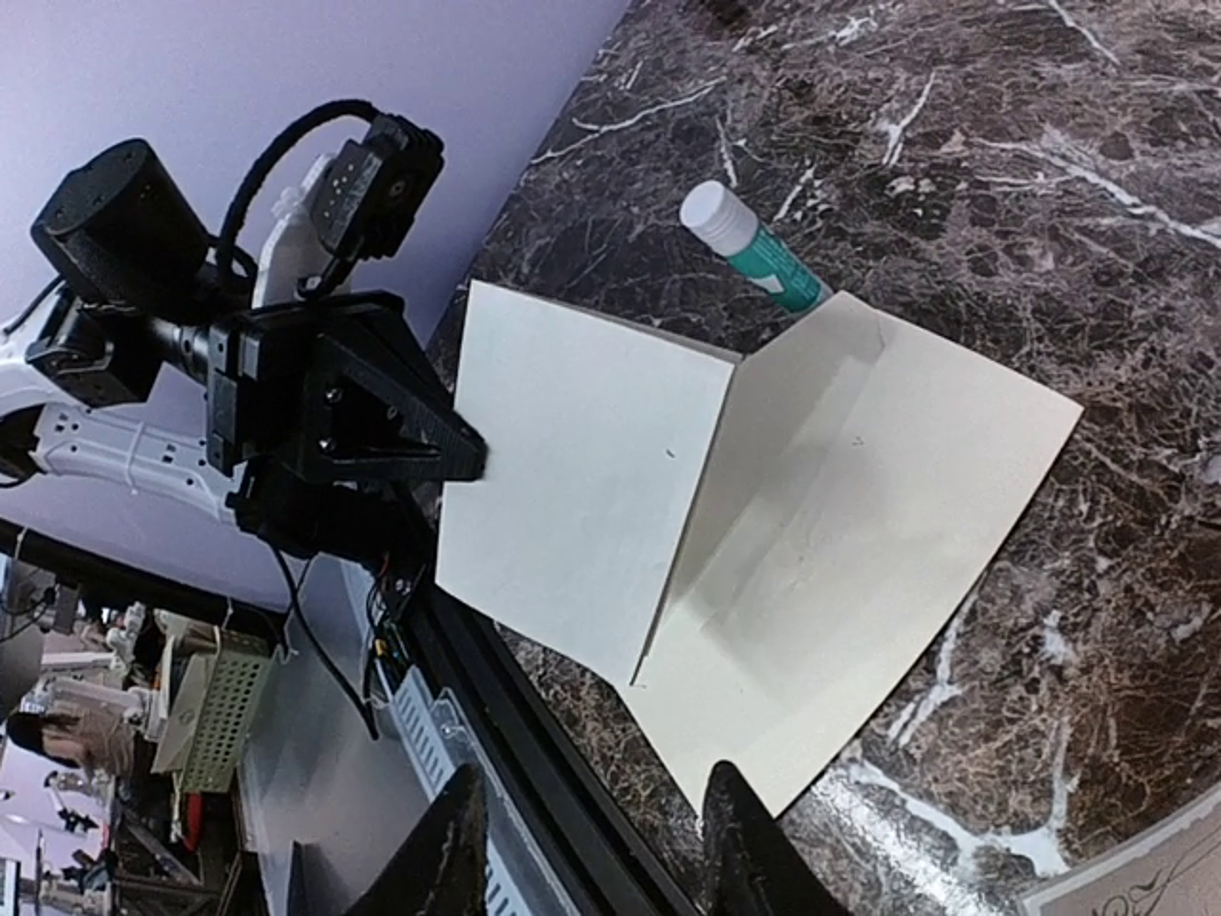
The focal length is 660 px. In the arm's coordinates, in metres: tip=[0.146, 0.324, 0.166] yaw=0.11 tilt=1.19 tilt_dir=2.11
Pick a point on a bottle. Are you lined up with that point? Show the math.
Bottle: at (714, 214)
Spot straight below the gripper: (926, 779)
Offset right in the picture ≈ -0.001 m
Offset up in the picture ≈ 0.203 m
Picture right, in the arm's axes = (cos(yaw), sin(yaw)) = (cos(0.11), sin(0.11)) = (0.994, 0.110)
Picture up, in the arm's axes = (-sin(yaw), cos(yaw)) = (-0.110, 0.994)
Move = offset right · picture right + offset up · picture up = -0.001 · (0.994, 0.110) + 0.203 · (-0.110, 0.994) = (-0.023, 0.202) m
Target = tip + move = (0.146, 0.324) + (-0.023, 0.202) = (0.123, 0.526) m
Length of the move = √((-0.023)² + 0.202²) = 0.203 m
Lined up (within 0.02 m)? 0.203 ≥ 0.02, so no
